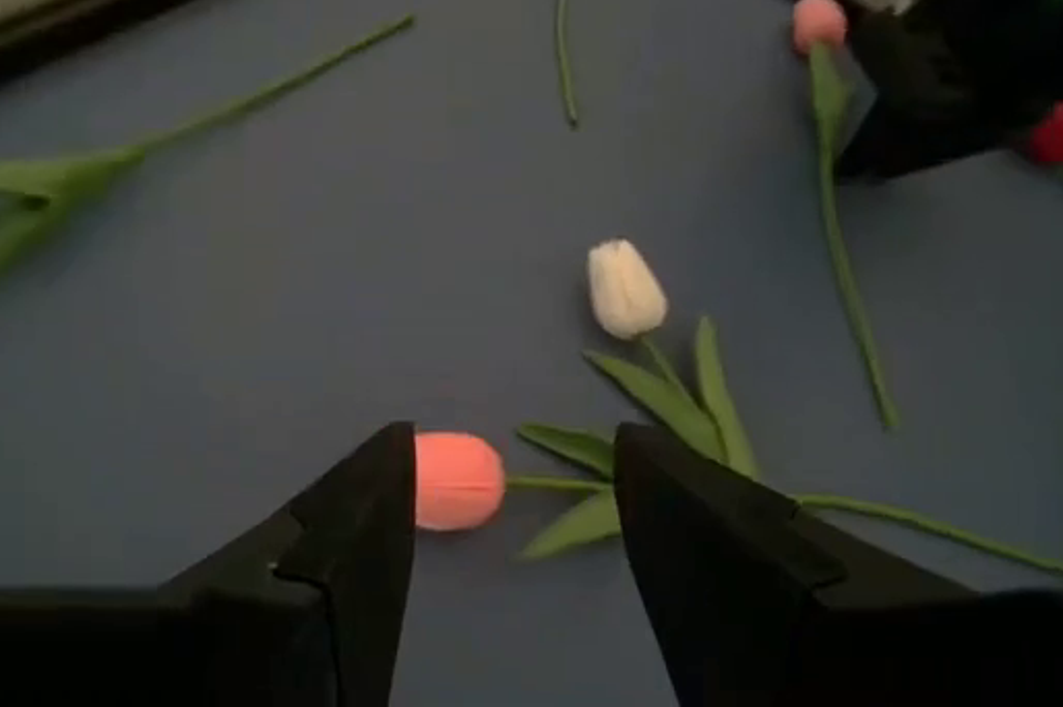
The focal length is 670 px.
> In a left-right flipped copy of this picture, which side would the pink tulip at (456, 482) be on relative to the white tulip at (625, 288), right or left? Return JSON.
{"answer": "right"}
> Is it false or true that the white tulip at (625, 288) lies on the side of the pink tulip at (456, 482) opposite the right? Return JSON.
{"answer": "false"}
